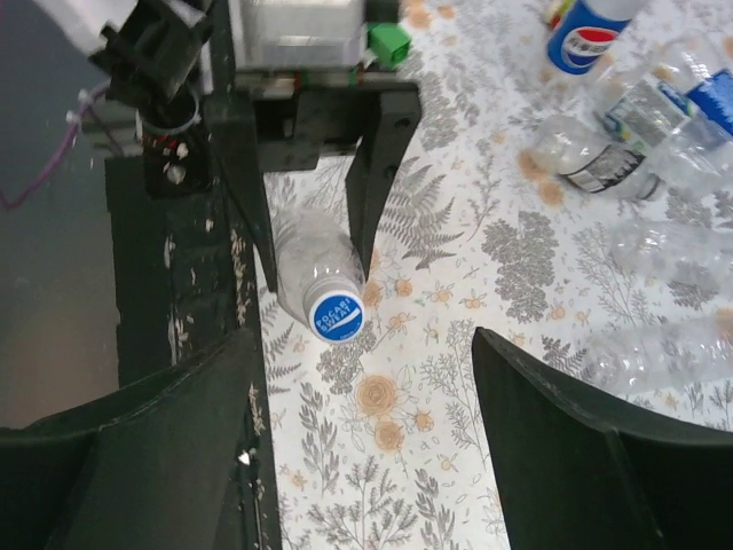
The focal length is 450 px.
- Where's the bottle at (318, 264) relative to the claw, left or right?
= left
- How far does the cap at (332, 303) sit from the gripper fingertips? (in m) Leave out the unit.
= 0.076
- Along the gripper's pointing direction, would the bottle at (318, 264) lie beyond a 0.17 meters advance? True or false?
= false
